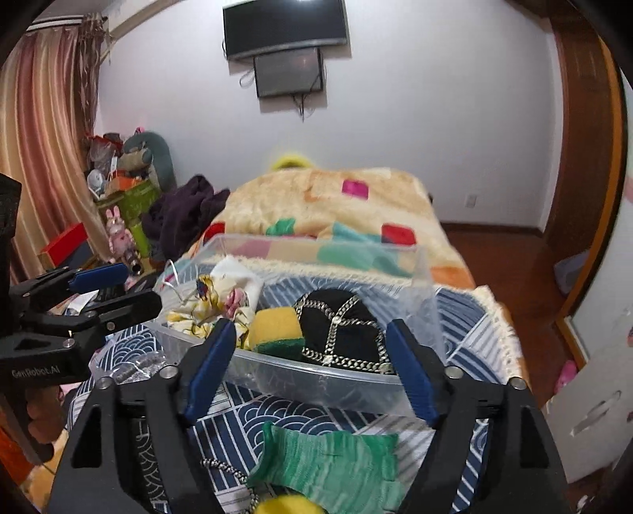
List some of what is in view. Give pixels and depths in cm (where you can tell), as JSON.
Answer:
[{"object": "colourful blanket", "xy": [317, 197], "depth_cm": 70.2}, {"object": "clear plastic bin", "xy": [423, 292]}, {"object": "black-white cord", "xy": [230, 471]}, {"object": "floral fabric", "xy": [213, 305], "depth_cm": 21.5}, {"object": "green knitted cloth", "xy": [336, 458], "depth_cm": 12.2}, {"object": "yellow-green sponge", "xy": [275, 328], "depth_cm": 15.7}]

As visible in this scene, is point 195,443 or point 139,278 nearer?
point 195,443

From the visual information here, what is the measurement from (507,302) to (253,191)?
4.470ft

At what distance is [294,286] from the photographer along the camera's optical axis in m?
0.320

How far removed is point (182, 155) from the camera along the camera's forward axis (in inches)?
57.94

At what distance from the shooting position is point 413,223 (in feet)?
1.979

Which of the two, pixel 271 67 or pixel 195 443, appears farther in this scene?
pixel 271 67

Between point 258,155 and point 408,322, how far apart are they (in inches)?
58.91

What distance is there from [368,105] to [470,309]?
4.554 feet

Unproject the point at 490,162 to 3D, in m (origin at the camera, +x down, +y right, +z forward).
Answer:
(-0.697, 1.259, 1.254)

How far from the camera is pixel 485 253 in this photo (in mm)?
1357

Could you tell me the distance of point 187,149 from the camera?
1.446 metres

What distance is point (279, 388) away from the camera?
0.578ft

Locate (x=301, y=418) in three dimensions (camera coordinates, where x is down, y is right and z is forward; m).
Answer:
(0.131, -0.007, 0.176)

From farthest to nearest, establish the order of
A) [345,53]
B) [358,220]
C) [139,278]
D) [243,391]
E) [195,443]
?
[345,53] > [139,278] > [358,220] > [243,391] > [195,443]

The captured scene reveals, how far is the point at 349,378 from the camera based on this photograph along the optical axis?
5.30 inches

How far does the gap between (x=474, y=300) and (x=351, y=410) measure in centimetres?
21.2

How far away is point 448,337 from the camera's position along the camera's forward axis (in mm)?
221
